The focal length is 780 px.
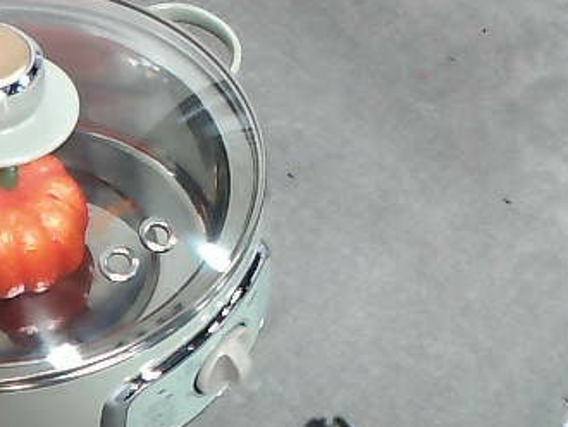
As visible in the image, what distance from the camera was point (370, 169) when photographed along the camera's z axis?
1.920 feet

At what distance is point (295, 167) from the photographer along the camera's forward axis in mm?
577

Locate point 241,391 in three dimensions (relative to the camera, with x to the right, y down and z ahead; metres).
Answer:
(-0.026, 0.108, 0.468)

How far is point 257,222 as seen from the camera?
15.02 inches

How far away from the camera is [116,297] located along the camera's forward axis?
0.462 m

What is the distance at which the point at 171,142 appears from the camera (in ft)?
1.527

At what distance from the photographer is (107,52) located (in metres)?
0.447

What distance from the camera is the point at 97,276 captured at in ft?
1.566

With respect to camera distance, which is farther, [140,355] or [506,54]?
[506,54]

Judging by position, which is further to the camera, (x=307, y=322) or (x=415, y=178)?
(x=415, y=178)

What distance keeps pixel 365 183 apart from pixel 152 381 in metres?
0.274

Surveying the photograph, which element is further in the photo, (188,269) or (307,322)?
(307,322)

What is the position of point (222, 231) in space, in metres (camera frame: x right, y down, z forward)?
(-0.030, 0.009, 0.383)

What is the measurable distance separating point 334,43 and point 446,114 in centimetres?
11.1

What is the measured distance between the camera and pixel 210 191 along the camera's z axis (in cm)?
44.3

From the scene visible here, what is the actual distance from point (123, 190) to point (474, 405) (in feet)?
0.850

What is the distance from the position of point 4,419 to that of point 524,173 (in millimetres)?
422
